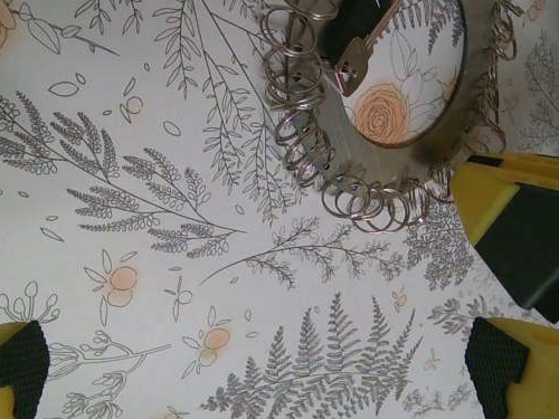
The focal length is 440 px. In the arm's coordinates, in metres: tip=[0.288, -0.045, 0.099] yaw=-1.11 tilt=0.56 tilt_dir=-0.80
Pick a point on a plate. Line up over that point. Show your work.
Plate: at (380, 163)
Going straight down, the gripper lands at: (138, 216)
Gap right in the picture ≈ 0.126 m
Gap up in the picture ≈ 0.003 m
Picture right, in the arm's axes = (cos(yaw), sin(yaw)) = (cos(-1.11), sin(-1.11)) = (0.445, -0.896)
Picture up, in the arm's axes = (-sin(yaw), cos(yaw)) = (0.896, 0.445)
Move = gap right × picture right + gap up × picture up = 0.126 × (0.445, -0.896) + 0.003 × (0.896, 0.445) = (0.059, -0.112) m
New position = tip + move = (0.288, -0.045) + (0.059, -0.112) = (0.347, -0.157) m
Length of the move = √(0.059² + (-0.112)²) = 0.127 m
Lined up before moving (within 0.02 m)? 0.127 ≥ 0.02, so no
